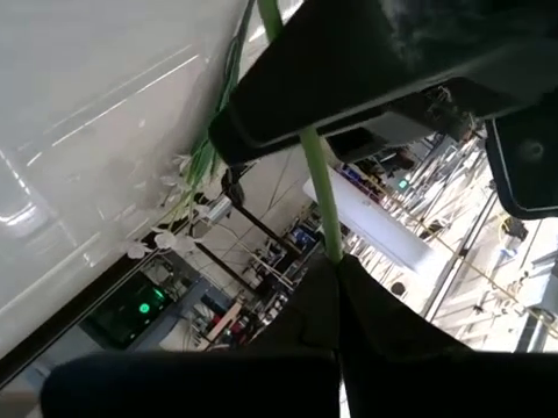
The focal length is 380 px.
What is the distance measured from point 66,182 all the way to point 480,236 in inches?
183.83

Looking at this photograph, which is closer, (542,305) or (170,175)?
(170,175)

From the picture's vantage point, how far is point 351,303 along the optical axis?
77 mm

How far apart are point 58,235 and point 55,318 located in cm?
14.1

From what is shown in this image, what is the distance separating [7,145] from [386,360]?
243mm

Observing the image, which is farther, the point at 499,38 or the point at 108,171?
the point at 108,171

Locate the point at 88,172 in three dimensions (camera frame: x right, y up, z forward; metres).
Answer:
(-0.145, 0.028, 0.295)

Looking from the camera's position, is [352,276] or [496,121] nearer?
[352,276]

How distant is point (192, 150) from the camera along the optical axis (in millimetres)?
410

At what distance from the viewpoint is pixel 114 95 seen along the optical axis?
0.860 ft

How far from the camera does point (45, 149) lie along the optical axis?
0.801 feet

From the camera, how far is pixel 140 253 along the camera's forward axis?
0.457 metres

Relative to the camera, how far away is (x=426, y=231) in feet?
14.045

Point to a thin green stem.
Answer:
(317, 185)

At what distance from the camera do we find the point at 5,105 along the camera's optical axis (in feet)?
0.662

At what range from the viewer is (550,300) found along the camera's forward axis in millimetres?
3195

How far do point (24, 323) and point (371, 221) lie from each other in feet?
13.133

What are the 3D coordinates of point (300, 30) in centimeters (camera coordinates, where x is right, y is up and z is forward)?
(0.5, 4.0, 8.4)
